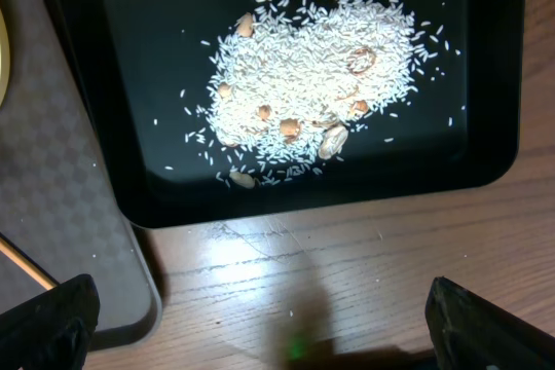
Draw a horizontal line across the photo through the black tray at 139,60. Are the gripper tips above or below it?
Below
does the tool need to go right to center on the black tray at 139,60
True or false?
False
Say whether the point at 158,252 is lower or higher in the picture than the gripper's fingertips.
Higher
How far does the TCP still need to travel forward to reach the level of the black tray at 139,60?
Approximately 0.189 metres
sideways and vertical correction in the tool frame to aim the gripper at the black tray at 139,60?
Left by 0.089 metres; up by 0.052 metres
